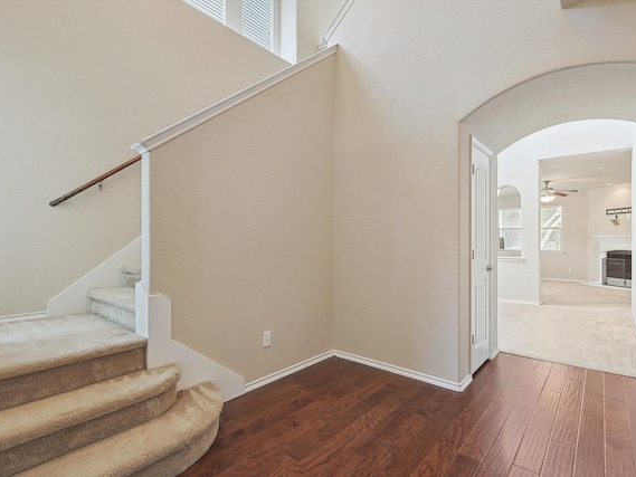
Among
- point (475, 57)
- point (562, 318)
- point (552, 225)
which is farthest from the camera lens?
point (552, 225)

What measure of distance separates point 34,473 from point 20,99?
249cm

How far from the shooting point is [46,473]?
1400mm

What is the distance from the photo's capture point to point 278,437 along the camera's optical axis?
77.3 inches

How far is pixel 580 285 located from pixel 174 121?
1000 cm

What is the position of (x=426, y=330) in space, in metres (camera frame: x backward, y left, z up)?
(-2.74, -0.86, -0.73)

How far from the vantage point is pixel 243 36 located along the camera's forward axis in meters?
4.02

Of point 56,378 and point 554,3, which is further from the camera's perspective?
point 554,3

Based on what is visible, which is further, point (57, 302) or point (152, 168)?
point (57, 302)

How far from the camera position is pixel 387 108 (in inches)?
116

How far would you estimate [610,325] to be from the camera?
460 centimetres

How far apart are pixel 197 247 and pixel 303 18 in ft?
12.7

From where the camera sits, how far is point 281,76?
274 cm

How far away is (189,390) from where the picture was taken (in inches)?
83.9

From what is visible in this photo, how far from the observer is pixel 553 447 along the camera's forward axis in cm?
190

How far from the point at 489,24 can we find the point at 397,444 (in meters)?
2.83

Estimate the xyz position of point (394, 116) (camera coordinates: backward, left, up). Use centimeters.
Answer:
(-291, -64, 103)

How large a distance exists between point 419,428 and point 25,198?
10.4ft

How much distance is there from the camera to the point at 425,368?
2741 mm

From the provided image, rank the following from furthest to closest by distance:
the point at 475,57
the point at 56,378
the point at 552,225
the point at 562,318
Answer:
1. the point at 552,225
2. the point at 562,318
3. the point at 475,57
4. the point at 56,378

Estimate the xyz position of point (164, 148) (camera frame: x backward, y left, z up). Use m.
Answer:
(-2.08, 0.92, 0.55)

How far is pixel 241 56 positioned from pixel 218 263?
2814mm

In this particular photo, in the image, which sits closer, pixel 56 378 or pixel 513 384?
pixel 56 378
